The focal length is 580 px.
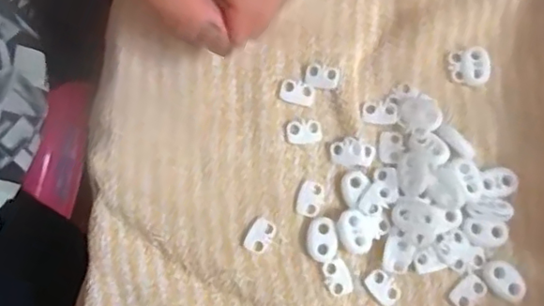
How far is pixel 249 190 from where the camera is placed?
30.3 centimetres

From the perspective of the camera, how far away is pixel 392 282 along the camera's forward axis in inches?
11.37

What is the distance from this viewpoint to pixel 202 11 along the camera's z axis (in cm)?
26.2

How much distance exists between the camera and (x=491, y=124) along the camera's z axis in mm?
309

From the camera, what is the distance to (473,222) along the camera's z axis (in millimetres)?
292

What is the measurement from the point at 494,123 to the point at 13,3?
1.023ft

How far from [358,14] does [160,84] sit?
11.7 centimetres

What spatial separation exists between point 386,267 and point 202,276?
0.092 meters

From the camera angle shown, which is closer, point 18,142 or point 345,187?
point 345,187

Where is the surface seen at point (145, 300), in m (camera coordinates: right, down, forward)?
(-0.063, 0.074, 0.289)

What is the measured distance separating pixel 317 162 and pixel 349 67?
2.14 inches

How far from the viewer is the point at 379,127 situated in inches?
12.10

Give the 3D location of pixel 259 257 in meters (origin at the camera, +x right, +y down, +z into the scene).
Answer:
(-0.006, 0.053, 0.292)

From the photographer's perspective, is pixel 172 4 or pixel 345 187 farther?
pixel 345 187

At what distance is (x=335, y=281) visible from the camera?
29.0 centimetres

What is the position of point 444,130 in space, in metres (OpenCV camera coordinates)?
(0.090, -0.012, 0.301)

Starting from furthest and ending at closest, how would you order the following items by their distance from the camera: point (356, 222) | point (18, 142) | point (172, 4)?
point (18, 142)
point (356, 222)
point (172, 4)

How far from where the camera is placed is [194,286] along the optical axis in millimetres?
290

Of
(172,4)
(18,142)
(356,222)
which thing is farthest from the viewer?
(18,142)

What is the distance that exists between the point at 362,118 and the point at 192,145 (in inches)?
3.61

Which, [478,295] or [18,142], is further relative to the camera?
[18,142]

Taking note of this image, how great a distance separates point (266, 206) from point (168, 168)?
0.056 metres

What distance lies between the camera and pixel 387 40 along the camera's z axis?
12.55 inches
